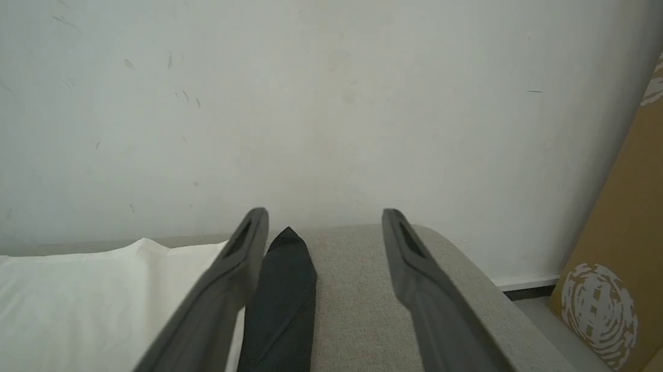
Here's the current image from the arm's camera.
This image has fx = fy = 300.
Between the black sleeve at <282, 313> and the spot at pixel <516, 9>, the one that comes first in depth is the black sleeve at <282, 313>.
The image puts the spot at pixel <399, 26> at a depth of 0.507 metres.
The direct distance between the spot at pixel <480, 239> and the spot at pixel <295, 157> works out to 0.517 metres.
